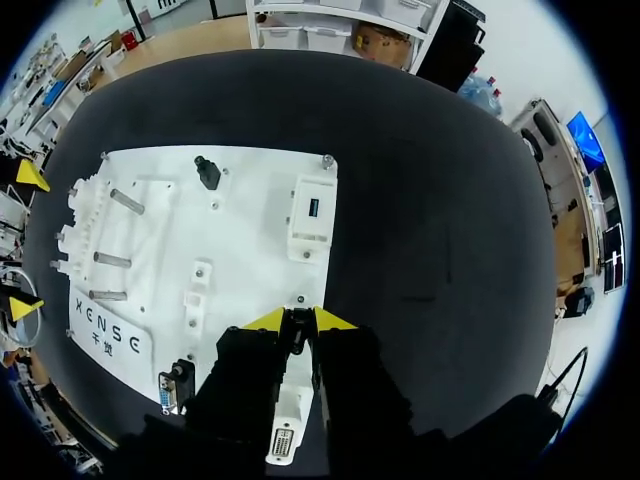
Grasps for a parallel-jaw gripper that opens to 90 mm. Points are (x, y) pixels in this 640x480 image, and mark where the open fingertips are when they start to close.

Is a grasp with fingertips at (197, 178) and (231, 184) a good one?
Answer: Yes

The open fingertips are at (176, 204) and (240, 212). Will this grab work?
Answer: No

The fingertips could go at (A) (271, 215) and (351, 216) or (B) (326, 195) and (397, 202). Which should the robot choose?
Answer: A

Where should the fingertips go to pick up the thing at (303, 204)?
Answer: [[276, 215], [345, 225]]

